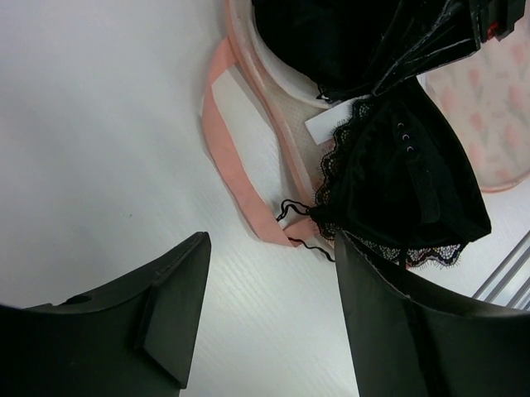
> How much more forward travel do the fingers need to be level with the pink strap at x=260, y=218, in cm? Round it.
9 cm
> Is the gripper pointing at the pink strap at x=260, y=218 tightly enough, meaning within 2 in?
no
